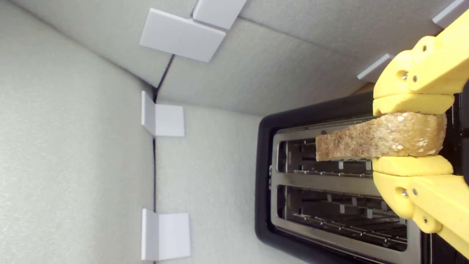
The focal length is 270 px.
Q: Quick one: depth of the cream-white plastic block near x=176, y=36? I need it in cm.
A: 46.7
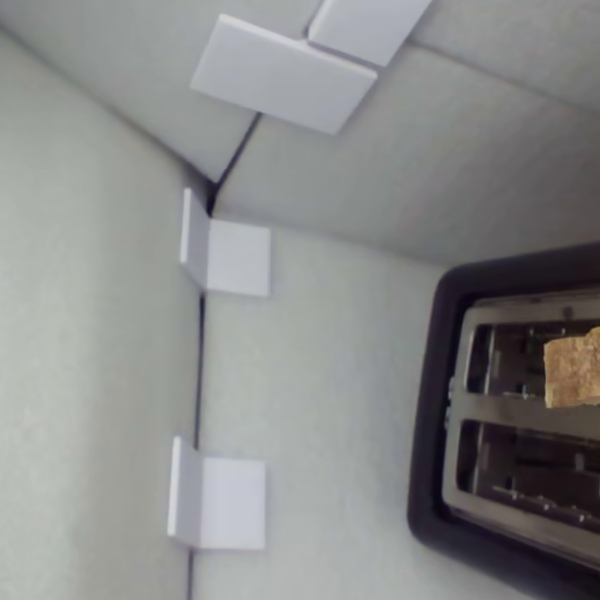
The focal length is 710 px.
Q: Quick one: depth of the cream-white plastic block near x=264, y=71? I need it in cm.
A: 56.2
